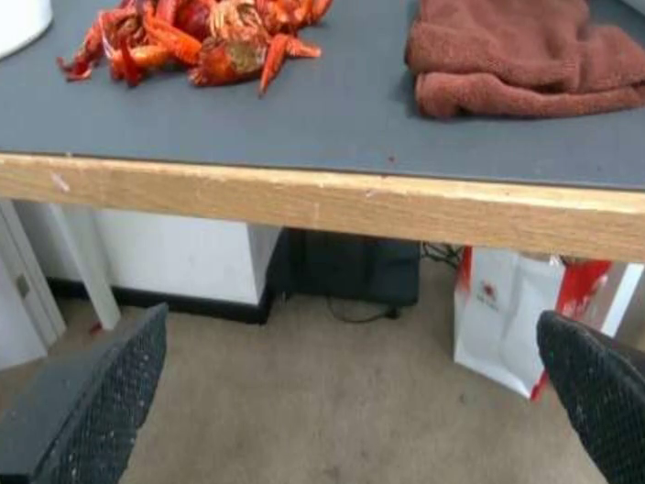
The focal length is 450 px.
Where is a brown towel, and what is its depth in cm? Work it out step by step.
Position in the image: (502, 45)
Edge pixels: (408, 43), (636, 43)
Size in pixels = 636 - 408 = 228 px
Physical size ≈ 12.8 cm
Depth = focal length × physical size / size in pixels = 450 × 12.8 / 228 = 25.3 cm
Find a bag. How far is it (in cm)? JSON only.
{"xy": [505, 288], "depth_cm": 89.8}
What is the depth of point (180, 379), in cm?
107.6
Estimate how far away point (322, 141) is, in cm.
24.0
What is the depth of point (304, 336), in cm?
111.2
